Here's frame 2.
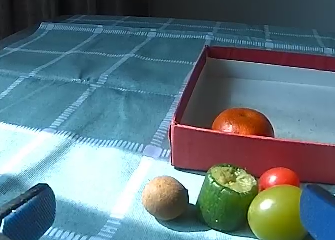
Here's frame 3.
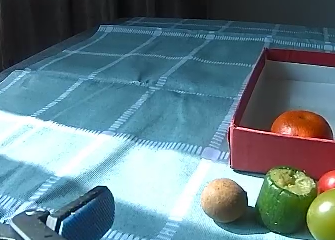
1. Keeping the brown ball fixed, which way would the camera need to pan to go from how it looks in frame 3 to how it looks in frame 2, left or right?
Right
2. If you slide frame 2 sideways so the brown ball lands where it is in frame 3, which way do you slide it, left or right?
Right
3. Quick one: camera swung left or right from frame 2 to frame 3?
Left
